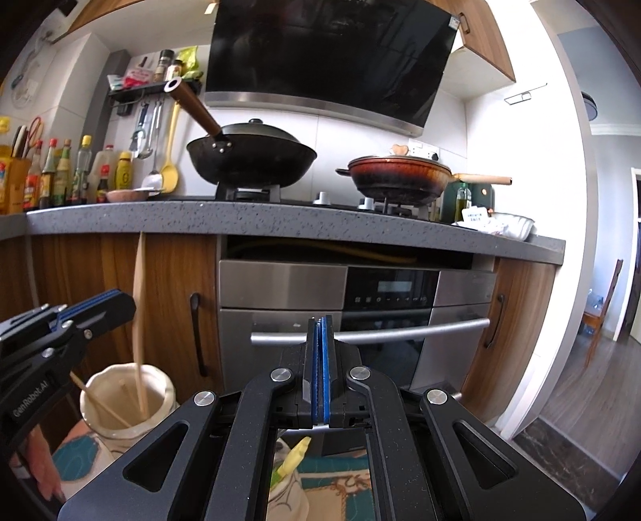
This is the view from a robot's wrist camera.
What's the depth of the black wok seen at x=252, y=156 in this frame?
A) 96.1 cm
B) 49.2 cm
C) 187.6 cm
B)
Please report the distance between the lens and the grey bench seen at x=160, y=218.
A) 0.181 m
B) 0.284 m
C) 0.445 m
B)
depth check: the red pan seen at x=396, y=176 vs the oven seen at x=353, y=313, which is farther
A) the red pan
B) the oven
A)
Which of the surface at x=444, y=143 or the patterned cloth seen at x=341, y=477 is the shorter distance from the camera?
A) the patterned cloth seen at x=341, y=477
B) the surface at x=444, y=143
A)
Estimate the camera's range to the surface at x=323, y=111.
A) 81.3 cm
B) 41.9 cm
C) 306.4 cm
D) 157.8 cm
A)
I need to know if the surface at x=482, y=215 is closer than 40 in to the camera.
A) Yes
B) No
A)
